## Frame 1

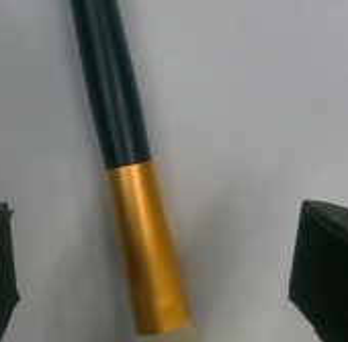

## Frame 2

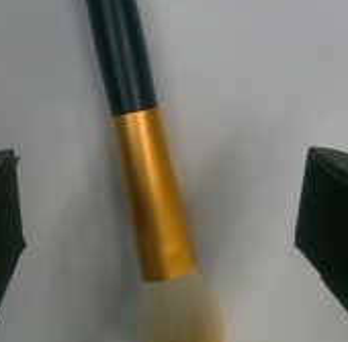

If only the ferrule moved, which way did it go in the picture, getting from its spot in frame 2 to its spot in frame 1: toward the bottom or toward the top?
Toward the bottom

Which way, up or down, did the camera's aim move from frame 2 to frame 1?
Up

